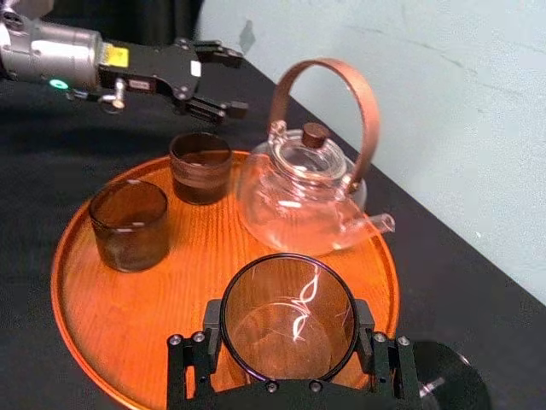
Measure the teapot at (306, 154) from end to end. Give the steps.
Physical size ≈ 18.6 cm
Edges: (294, 65), (321, 254)
Size in the image = √((321 - 294)² + (254 - 65)²) = 191 px
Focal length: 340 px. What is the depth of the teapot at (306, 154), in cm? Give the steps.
Distance from the camera = focal length × physical size / size in the image = 340 × 18.6 / 191 = 33.1 cm
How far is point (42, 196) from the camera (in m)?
0.367
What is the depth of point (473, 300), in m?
0.363
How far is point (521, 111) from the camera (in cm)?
35.7
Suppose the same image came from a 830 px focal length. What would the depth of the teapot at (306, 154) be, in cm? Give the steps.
Distance from the camera = focal length × physical size / size in the image = 830 × 18.6 / 191 = 80.8 cm
